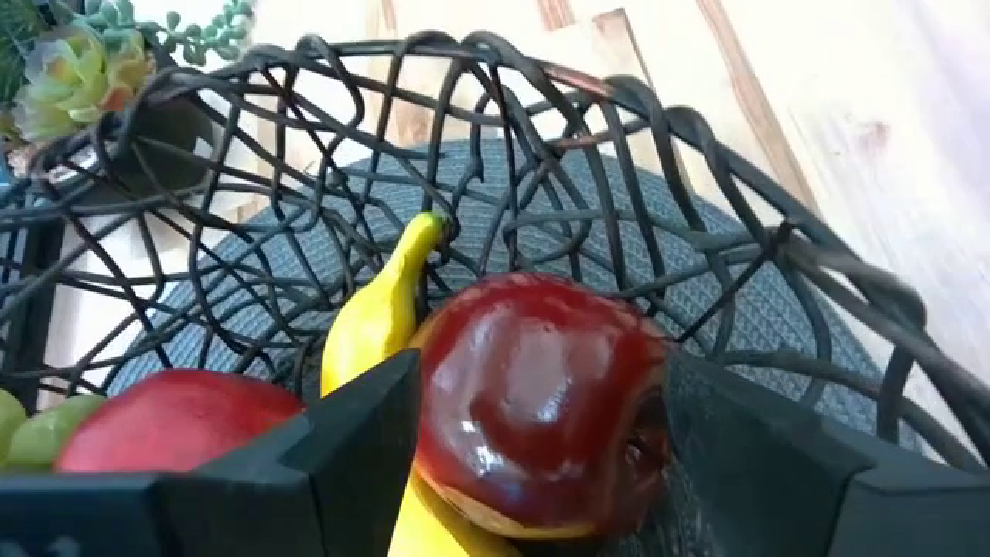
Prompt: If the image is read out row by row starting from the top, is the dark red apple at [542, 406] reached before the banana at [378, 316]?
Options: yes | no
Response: no

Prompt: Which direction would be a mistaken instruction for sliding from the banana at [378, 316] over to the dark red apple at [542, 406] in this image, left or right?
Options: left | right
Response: left

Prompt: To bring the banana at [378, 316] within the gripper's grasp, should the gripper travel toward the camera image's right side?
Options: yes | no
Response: no

